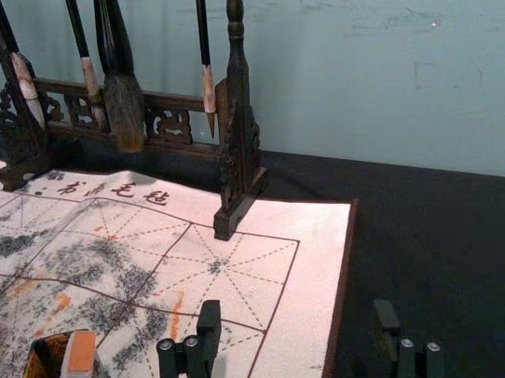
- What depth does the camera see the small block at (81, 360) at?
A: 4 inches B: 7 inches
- B
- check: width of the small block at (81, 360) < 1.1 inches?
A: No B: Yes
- B
